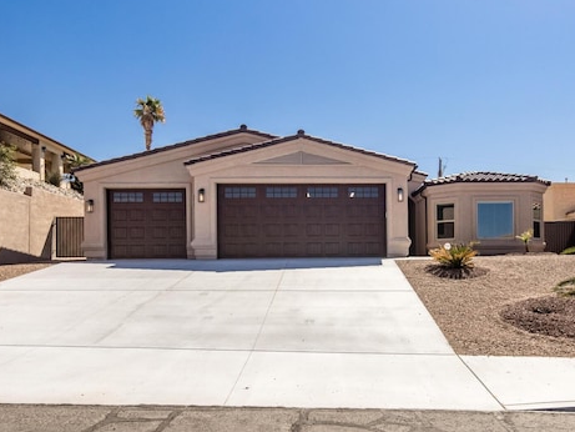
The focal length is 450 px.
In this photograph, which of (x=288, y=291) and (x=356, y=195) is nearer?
(x=288, y=291)

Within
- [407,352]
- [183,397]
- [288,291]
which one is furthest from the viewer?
[288,291]

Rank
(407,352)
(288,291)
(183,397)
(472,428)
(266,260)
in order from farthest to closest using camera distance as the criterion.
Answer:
(266,260)
(288,291)
(407,352)
(183,397)
(472,428)

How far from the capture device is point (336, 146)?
1531cm

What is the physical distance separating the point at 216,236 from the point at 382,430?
11.8 m

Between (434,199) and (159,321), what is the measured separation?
1241 cm

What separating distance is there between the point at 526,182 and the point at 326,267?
9.19 metres

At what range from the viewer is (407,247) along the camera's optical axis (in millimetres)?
15093

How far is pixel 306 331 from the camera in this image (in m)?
7.75

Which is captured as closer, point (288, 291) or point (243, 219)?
point (288, 291)

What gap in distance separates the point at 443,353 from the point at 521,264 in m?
7.09

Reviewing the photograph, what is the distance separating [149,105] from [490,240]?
95.6 ft

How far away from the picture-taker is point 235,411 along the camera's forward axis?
15.8 ft

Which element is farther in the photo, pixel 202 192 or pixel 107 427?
pixel 202 192

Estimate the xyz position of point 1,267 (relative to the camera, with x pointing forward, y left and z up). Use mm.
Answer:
(14021, 8247, -1482)

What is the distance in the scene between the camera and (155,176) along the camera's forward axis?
16508 mm

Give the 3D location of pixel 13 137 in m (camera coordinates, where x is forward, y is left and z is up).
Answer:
(31.79, 18.18, 5.24)

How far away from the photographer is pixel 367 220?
15368mm

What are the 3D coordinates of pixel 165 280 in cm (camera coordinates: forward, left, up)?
(1189, 307, -161)

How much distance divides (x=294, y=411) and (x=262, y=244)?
10.9 meters

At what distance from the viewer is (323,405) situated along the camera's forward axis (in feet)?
16.1

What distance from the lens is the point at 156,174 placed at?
54.2 ft

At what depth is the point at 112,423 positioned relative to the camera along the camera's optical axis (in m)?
4.60
